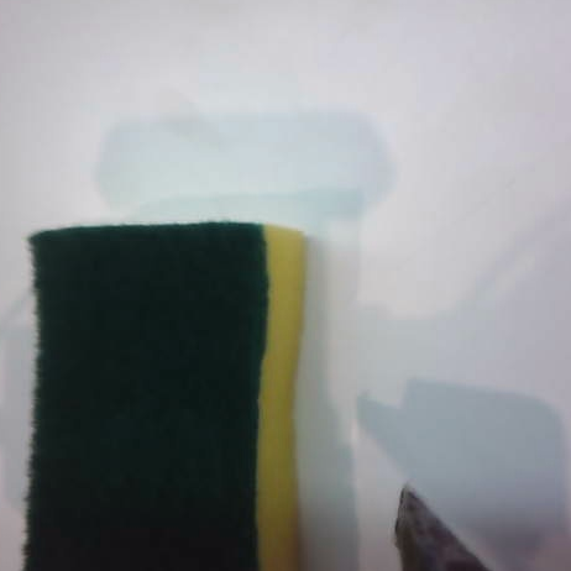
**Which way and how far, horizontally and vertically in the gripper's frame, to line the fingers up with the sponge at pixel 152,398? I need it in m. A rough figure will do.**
Shift 0.02 m left and 0.02 m down.

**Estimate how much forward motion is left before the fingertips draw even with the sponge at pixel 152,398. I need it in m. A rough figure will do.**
Around 0.05 m to go.

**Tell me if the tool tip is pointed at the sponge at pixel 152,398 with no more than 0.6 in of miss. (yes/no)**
no

